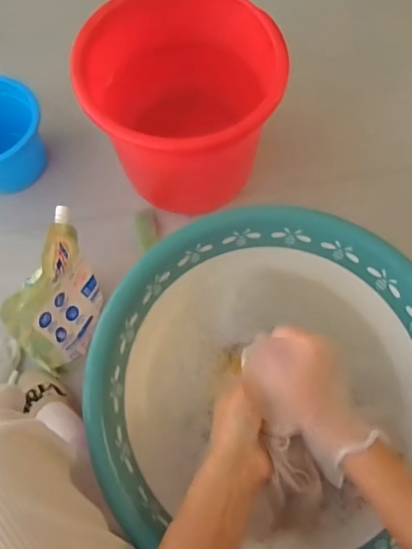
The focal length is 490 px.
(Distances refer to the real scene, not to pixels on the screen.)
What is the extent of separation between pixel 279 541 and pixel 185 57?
73.4 cm

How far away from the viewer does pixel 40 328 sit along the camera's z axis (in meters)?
0.712

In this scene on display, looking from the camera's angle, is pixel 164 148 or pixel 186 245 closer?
pixel 186 245

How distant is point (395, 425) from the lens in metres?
0.536

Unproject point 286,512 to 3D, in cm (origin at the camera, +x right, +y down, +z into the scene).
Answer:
(7.7, 22.5, 48.2)

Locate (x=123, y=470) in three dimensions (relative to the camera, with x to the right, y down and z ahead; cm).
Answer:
(-7.6, 17.8, 46.1)

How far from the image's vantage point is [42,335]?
71.7cm

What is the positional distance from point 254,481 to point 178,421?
14.7cm

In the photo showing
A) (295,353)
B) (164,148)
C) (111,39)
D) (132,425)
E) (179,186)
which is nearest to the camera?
(295,353)

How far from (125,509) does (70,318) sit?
384 mm

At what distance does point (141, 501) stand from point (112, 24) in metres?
0.703

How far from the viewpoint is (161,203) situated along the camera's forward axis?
37.14 inches

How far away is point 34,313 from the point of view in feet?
2.261

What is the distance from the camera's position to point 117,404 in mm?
496

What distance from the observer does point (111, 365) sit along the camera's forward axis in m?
0.492

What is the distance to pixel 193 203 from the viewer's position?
95.3 centimetres

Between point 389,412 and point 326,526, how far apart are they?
135mm

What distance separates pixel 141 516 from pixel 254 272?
0.292 meters

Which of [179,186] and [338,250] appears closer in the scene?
[338,250]

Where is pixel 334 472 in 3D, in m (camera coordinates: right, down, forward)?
(0.106, 0.164, 0.418)

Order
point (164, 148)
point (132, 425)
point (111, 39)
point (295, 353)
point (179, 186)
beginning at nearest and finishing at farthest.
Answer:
point (295, 353)
point (132, 425)
point (164, 148)
point (111, 39)
point (179, 186)

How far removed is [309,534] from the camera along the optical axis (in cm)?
49.6

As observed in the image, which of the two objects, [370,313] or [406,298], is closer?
[406,298]
